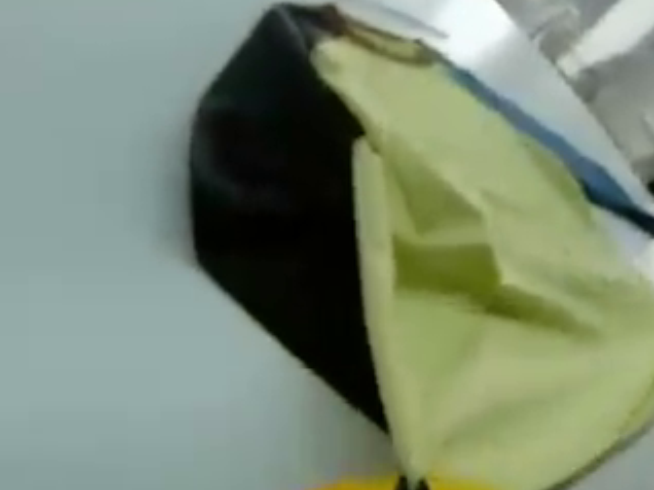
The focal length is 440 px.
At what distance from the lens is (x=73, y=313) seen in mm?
138

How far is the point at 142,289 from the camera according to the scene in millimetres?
156

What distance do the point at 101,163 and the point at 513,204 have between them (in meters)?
0.269

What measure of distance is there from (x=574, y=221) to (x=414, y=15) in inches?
13.58

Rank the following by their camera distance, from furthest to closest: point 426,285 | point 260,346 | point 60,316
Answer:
point 426,285 > point 260,346 > point 60,316

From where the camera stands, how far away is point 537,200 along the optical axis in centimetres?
33.4

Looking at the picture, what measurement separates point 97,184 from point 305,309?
0.352 feet

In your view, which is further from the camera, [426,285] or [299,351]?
[426,285]

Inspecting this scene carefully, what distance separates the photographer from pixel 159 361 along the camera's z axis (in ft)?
0.471

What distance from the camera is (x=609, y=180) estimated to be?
0.506 metres

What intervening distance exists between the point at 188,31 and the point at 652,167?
2240mm

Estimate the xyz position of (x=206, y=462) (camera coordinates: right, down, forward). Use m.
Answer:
(-0.043, 0.070, 0.130)

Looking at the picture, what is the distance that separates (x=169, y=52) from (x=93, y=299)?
0.172 meters

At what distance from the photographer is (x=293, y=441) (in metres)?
0.147

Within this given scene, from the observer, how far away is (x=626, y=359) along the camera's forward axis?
218mm

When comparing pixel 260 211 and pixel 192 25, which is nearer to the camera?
pixel 260 211

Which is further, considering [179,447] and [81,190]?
[81,190]

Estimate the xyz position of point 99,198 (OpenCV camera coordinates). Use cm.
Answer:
(-9.8, -2.2, 16.8)

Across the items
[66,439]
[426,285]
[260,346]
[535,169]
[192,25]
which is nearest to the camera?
[66,439]

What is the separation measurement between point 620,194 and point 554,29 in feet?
8.001

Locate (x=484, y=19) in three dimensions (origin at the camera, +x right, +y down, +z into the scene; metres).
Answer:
(0.284, -0.452, 0.739)

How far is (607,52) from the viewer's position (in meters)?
3.353

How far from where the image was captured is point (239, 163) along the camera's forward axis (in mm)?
189
